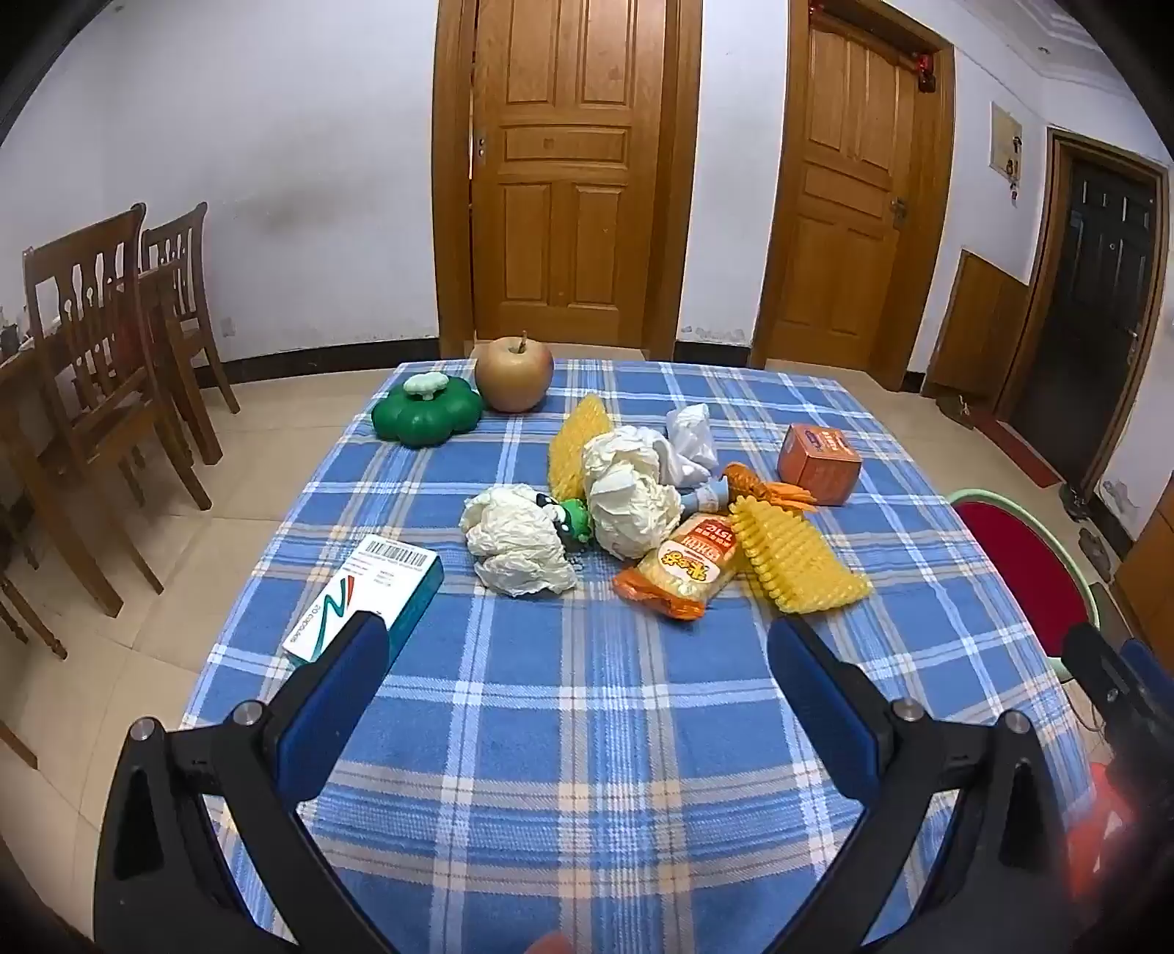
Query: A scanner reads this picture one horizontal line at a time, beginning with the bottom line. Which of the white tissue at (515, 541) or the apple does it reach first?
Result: the white tissue
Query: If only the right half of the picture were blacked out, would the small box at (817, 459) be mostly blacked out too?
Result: yes
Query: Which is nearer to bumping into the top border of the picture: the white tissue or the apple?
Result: the apple
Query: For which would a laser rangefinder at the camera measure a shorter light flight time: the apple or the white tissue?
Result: the white tissue
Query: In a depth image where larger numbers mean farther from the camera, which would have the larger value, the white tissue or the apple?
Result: the apple
